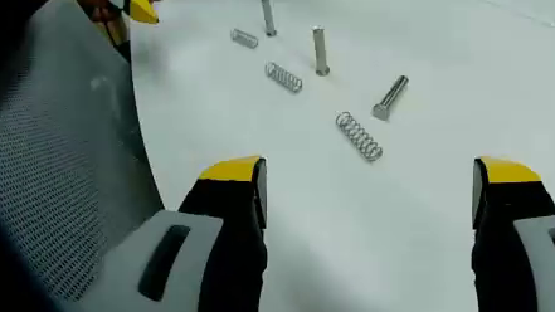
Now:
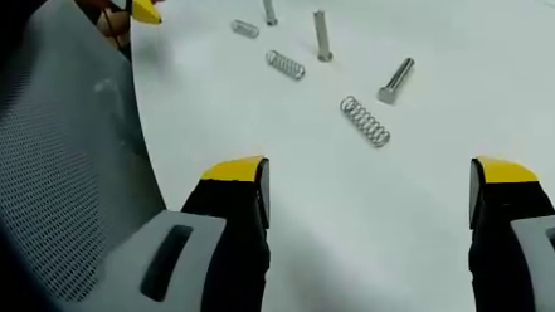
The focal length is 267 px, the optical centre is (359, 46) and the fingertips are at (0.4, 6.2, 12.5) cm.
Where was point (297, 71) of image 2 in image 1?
[295, 83]
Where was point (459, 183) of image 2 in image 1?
[456, 193]
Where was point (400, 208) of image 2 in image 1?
[392, 220]
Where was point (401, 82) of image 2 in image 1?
[395, 99]
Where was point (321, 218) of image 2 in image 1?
[317, 231]
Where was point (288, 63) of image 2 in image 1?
[287, 76]
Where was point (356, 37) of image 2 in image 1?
[354, 49]
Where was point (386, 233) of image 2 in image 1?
[379, 244]
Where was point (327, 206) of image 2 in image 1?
[323, 219]
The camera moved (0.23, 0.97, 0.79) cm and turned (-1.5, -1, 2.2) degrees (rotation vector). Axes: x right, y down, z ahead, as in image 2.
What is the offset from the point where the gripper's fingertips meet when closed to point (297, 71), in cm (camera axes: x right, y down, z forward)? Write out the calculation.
Same point in image 1: (295, 83)
Lens distortion: small
With the camera's turn undone = (295, 83) rotated by (1.5, 1, -2.2) degrees = (301, 78)
Parallax in y = 78 − 71 = 7 px, too small to triangulate
Depth ≈ 27.3 cm
Right of the camera ≈ -6.5 cm
Down from the camera ≈ 2.6 cm
Offset = (right, down, depth) − fingertips = (-6.5, 2.6, 27.3) − (0.4, 6.2, 12.5) = (-6.9, -3.6, 14.8) cm
Between the fingers? no
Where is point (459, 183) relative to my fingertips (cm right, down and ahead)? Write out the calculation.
Same point in image 1: (456, 193)
Lens distortion: too large to triangulate
Depth ≈ 16.3 cm
Right of the camera ≈ 7.1 cm
Down from the camera ≈ 9.8 cm
Offset = (right, down, depth) − fingertips = (7.1, 9.8, 16.3) − (0.4, 6.2, 12.5) = (6.7, 3.6, 3.8) cm
Between the fingers? no
